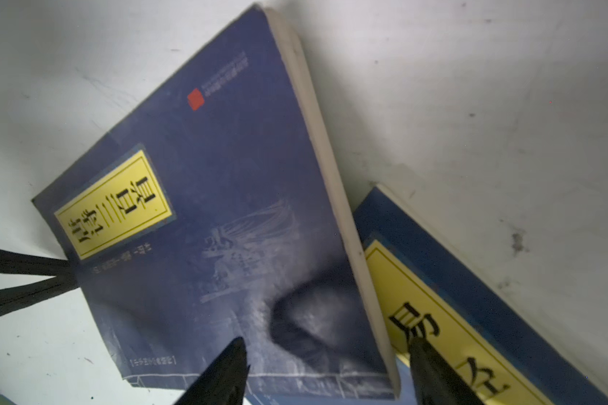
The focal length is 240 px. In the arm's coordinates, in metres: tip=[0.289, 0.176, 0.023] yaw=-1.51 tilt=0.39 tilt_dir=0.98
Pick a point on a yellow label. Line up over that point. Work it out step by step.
Yellow label: at (121, 205)
Where the gripper would land: (325, 351)
Gap right in the picture ≈ -0.108 m
Gap up in the picture ≈ 0.046 m
Picture right, in the arm's axes = (cos(yaw), sin(yaw)) = (cos(-1.51), sin(-1.51)) = (0.061, -0.998)
Picture up, in the arm's axes = (-sin(yaw), cos(yaw)) = (0.998, 0.061)
Move = gap right × picture right + gap up × picture up = -0.108 × (0.061, -0.998) + 0.046 × (0.998, 0.061) = (0.039, 0.111) m
Target = tip + move = (0.289, 0.176) + (0.039, 0.111) = (0.328, 0.287) m
Length of the move = √(0.039² + 0.111²) = 0.118 m
Lined up already (within 0.02 m)? 0.118 ≥ 0.02, so no
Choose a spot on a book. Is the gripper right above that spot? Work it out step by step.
Book: at (198, 215)
Where the gripper would land: (325, 351)
Gap right in the picture ≈ -0.056 m
Gap up in the picture ≈ 0.046 m
Picture right, in the arm's axes = (cos(yaw), sin(yaw)) = (cos(-1.51), sin(-1.51)) = (0.061, -0.998)
Picture up, in the arm's axes = (-sin(yaw), cos(yaw)) = (0.998, 0.061)
Move = gap right × picture right + gap up × picture up = -0.056 × (0.061, -0.998) + 0.046 × (0.998, 0.061) = (0.042, 0.059) m
Target = tip + move = (0.289, 0.176) + (0.042, 0.059) = (0.331, 0.235) m
Length of the move = √(0.042² + 0.059²) = 0.072 m
Lined up (within 0.02 m)? 0.072 ≥ 0.02, so no
